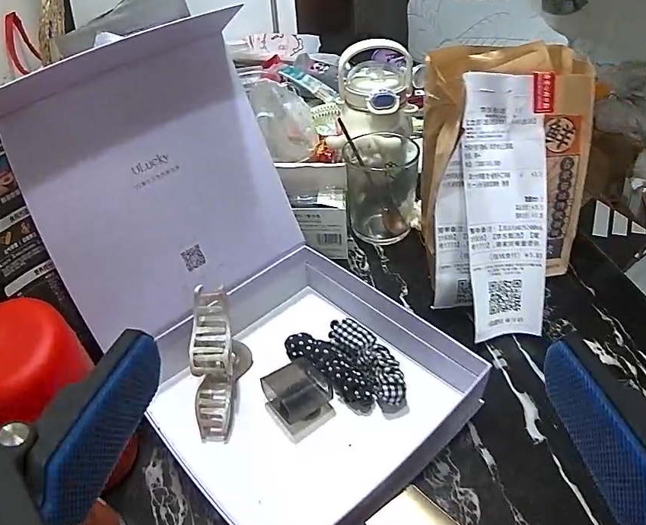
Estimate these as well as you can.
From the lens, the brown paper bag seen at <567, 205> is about 41 cm away.
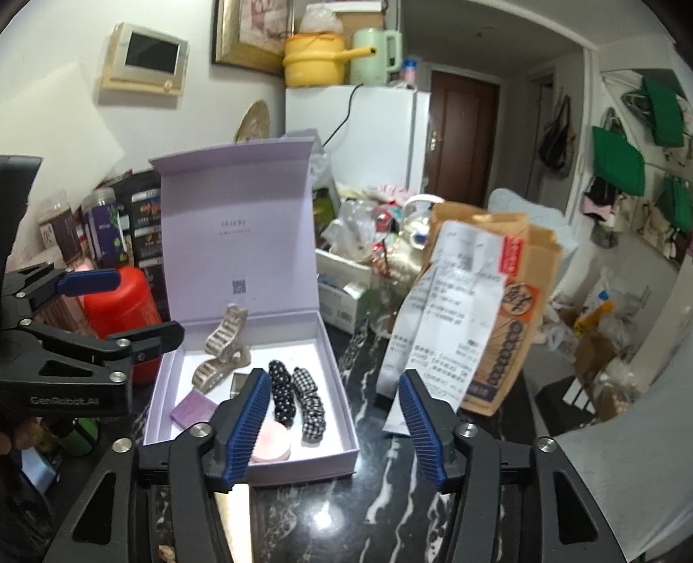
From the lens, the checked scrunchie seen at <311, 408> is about 29 cm away.
